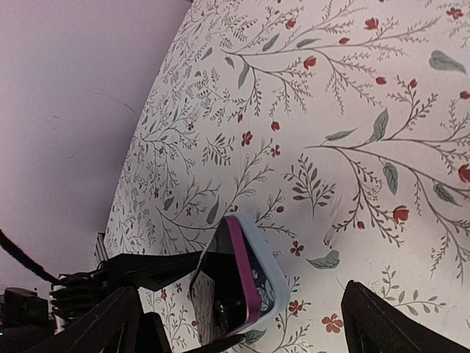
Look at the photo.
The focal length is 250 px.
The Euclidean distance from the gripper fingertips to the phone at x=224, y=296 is 6.0cm.
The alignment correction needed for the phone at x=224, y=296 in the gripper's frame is 0.9cm to the left and 4.6cm down.
